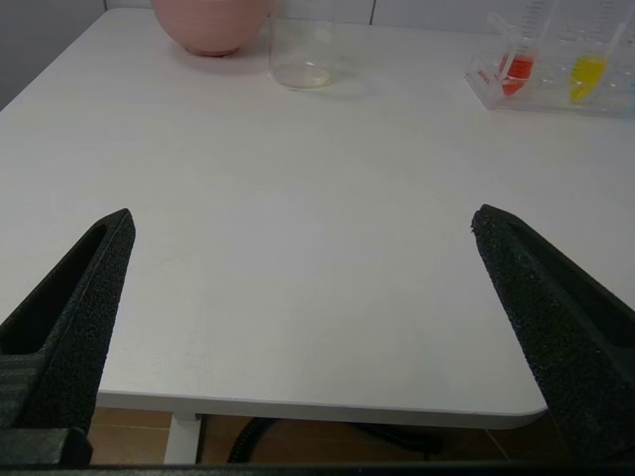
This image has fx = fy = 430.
> Work out which of pixel (40, 393) and pixel (565, 74) is closer to the camera.
A) pixel (565, 74) B) pixel (40, 393)
B
> What is the distance between pixel (311, 325) and pixel (627, 387), measured point to point?
A) 0.82 m B) 0.09 m C) 0.19 m D) 0.39 m
C
> closest to cam between pixel (341, 225) and pixel (311, 325)?
A) pixel (311, 325) B) pixel (341, 225)
A
> What's the distance from my viewpoint to pixel (36, 418)?
A) 0.03 m B) 0.06 m
B
